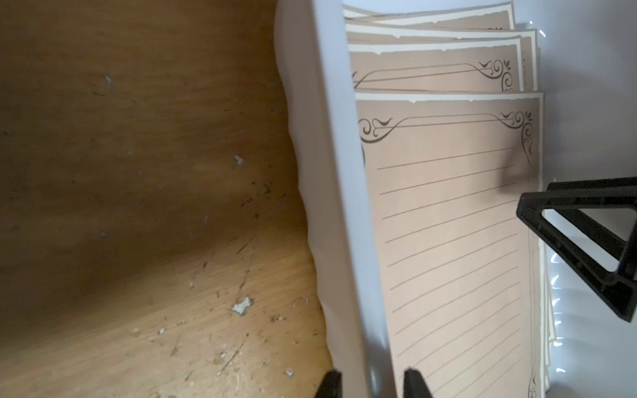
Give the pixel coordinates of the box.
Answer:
(328, 115)

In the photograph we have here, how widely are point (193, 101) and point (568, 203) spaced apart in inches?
7.71

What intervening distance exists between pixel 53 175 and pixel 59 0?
4.9cm

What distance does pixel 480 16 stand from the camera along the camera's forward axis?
179 millimetres

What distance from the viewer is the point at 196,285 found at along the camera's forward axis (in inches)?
5.22

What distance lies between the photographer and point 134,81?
12.0 cm

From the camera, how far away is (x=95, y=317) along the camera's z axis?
12.0 centimetres

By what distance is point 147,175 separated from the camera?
0.124 meters

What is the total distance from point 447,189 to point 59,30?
170 mm

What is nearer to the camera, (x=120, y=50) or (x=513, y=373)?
(x=120, y=50)

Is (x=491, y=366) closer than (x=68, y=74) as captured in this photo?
No

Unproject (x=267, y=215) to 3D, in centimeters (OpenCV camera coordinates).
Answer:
(-2.0, 0.7, 14.3)

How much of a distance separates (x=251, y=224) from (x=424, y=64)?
114 millimetres

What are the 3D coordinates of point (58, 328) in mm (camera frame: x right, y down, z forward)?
(-79, 38, 116)

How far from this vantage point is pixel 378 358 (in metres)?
0.084

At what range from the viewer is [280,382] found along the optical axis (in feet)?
0.493

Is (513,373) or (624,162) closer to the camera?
(624,162)

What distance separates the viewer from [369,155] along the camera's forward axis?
0.154 metres
